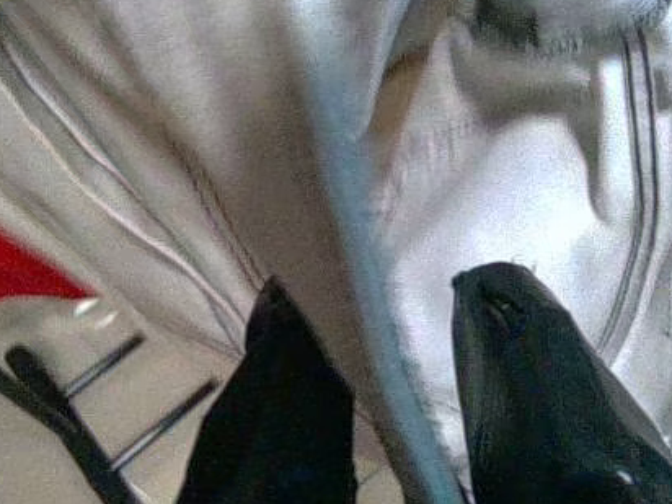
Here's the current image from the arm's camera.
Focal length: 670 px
The real-world distance between the spot at 511,358 and the spot at 93,467 is approximately 91.0 centimeters.
In this image, the depth of the spot at 93,467 is roughly 87.3 centimeters.
The estimated distance from the spot at 576,375 to the spot at 62,439 is 92.9 centimeters.
The spot at 66,454 and the spot at 555,433 differ in depth, and the closer of them is the spot at 555,433.
The camera sees the spot at 62,439 at a depth of 88.1 centimeters.
Looking at the spot at 576,375 and the spot at 211,279, the camera sits closer to the spot at 576,375.
The z-distance from the camera to the spot at 511,358 is 7.1 centimeters.
Measured in 3D, the distance from the spot at 555,433 to the spot at 211,279 is 7.5 centimeters.
